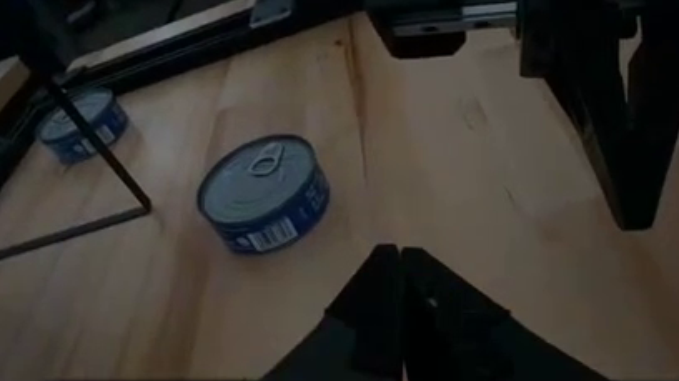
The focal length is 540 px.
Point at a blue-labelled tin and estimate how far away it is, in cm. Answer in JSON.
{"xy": [265, 190], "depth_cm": 34.7}
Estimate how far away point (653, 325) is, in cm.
23.5
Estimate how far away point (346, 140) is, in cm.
41.4
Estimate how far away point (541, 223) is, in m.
0.296
